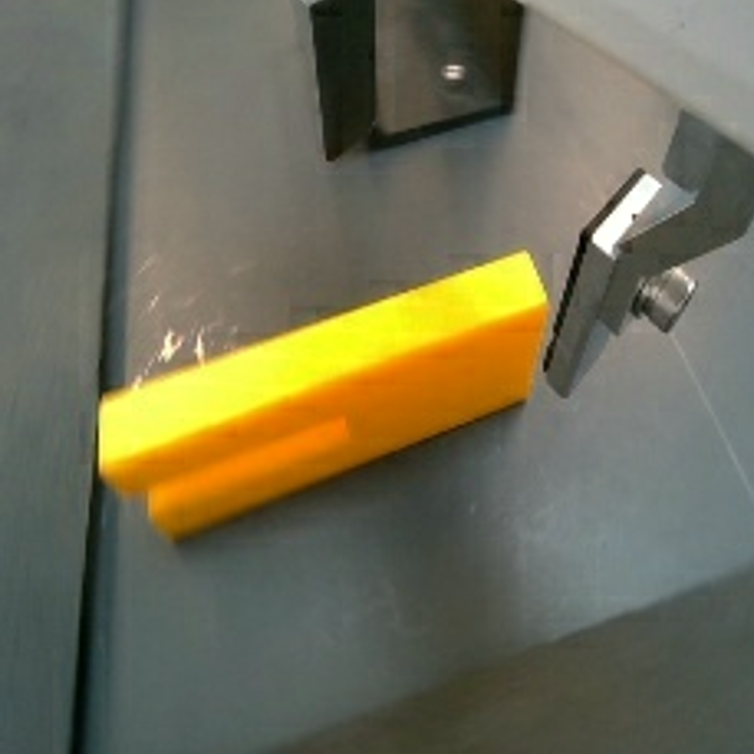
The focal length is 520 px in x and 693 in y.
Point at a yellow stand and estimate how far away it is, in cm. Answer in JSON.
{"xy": [212, 442], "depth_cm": 16.6}
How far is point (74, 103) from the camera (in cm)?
27.8
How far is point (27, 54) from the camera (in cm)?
27.2
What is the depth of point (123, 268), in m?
0.259
